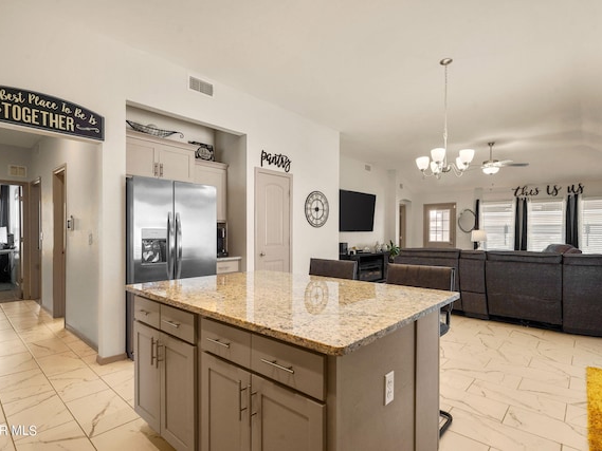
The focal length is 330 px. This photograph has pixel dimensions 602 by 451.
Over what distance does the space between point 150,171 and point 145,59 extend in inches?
44.8

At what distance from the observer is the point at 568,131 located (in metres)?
5.86

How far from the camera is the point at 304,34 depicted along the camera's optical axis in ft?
9.81

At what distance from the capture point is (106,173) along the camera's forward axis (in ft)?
10.1

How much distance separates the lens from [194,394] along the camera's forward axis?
159 cm

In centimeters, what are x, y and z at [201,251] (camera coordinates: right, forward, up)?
(-108, 356, -29)

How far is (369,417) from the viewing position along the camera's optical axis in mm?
1220

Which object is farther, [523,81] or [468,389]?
[523,81]

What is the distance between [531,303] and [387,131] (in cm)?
349

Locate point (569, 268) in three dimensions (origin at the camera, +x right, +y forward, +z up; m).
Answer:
(3.17, 3.85, -0.51)

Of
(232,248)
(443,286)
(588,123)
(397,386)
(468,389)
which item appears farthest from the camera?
(588,123)

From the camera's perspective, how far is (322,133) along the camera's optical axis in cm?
562

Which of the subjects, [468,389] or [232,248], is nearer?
[468,389]

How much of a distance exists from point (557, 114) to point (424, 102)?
222 centimetres

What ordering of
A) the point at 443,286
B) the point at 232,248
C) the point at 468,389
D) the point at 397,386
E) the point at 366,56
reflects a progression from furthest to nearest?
1. the point at 232,248
2. the point at 366,56
3. the point at 468,389
4. the point at 443,286
5. the point at 397,386

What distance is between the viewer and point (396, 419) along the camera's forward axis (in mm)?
1389

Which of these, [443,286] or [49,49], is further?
[49,49]

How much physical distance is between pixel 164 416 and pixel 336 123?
4.81m

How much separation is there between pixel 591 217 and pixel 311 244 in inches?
295

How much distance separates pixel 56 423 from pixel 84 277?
1.86 metres

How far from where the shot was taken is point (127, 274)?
3.09 m

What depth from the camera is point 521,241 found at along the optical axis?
349 inches

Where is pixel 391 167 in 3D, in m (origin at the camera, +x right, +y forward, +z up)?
(2.45, 8.80, 1.57)
